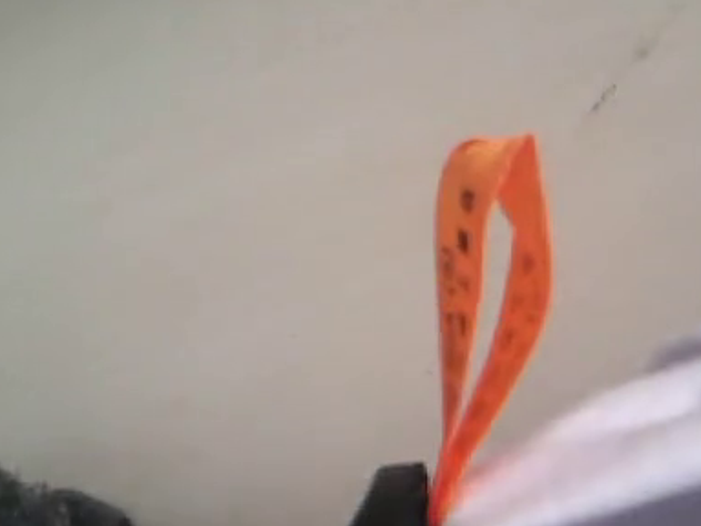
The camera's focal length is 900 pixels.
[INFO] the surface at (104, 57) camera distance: 482 mm
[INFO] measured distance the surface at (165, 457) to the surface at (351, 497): 91 mm
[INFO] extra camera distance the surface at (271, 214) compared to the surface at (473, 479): 308 mm
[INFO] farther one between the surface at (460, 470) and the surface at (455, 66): The surface at (455, 66)
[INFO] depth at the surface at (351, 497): 363 mm
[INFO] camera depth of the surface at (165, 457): 403 mm
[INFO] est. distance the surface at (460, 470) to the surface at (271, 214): 314 mm
